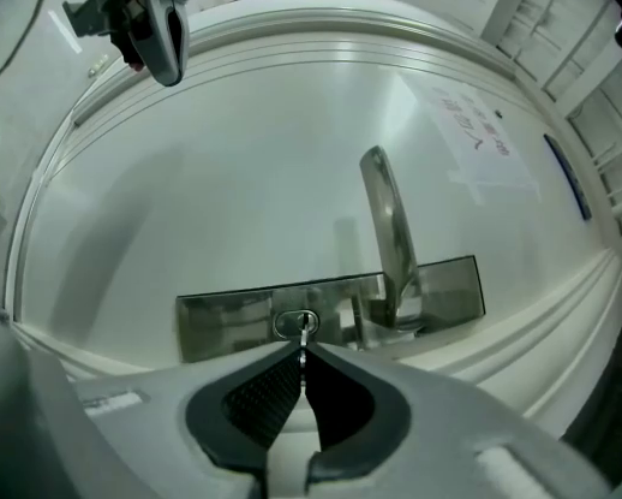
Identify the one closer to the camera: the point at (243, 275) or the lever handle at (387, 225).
lever handle at (387, 225)

